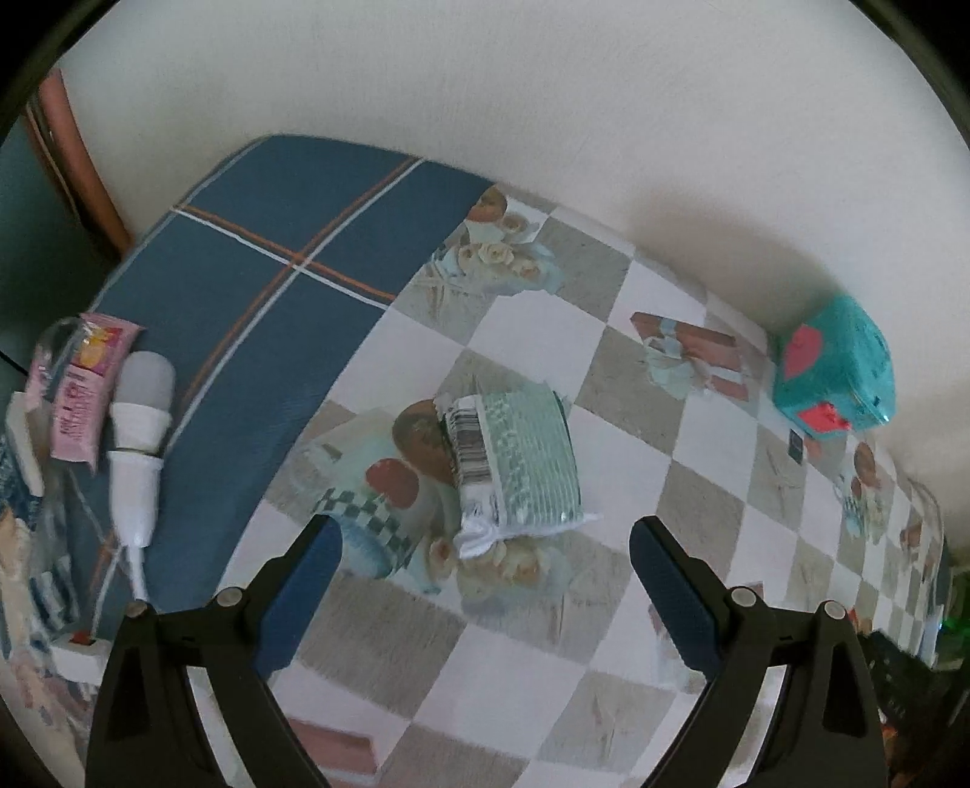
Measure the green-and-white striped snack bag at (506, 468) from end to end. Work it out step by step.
True size ≈ 6.4 cm
Opposite edges: (485, 394), (525, 536)
Size in the image = sqrt((525 - 485)^2 + (536 - 394)^2) = 148 px
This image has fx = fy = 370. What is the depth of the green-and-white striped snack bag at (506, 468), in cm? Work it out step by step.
Distance from the camera = focal length * true size / size in the image = 370 * 6.4 / 148 = 16.0 cm
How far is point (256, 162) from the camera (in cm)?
24.5
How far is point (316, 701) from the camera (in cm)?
12.7
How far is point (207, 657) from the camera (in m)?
0.044
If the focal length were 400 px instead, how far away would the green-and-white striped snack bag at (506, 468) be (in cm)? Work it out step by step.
Distance from the camera = focal length * true size / size in the image = 400 * 6.4 / 148 = 17.3 cm
